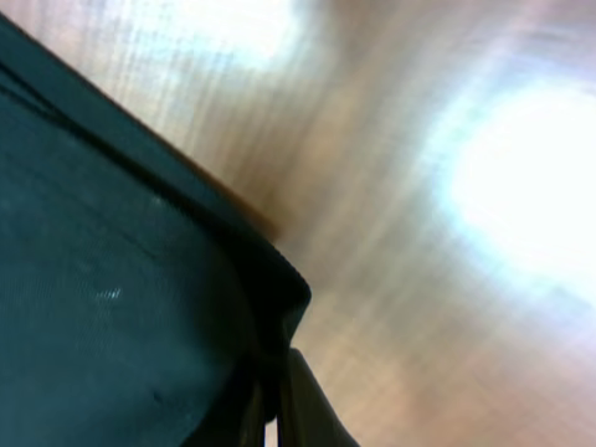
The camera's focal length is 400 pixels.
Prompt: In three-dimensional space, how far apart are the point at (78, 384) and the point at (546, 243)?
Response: roughly 15 cm

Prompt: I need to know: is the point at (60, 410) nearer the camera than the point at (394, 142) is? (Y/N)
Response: N

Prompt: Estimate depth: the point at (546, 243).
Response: roughly 10 cm

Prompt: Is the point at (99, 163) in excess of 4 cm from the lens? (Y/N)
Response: Y

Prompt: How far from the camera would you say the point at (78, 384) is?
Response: roughly 14 cm

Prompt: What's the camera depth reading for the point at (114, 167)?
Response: roughly 10 cm

